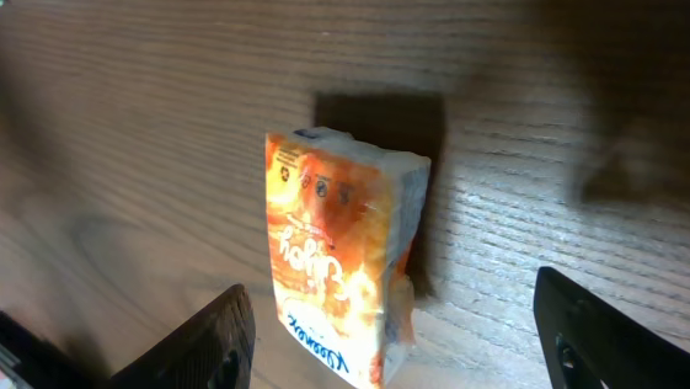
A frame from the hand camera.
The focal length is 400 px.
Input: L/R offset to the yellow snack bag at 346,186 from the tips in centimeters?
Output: 0.9cm left, approximately.
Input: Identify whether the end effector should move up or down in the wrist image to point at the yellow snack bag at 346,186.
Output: Go up.
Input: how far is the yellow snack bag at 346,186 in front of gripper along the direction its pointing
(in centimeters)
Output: 2.0cm along the approach axis.
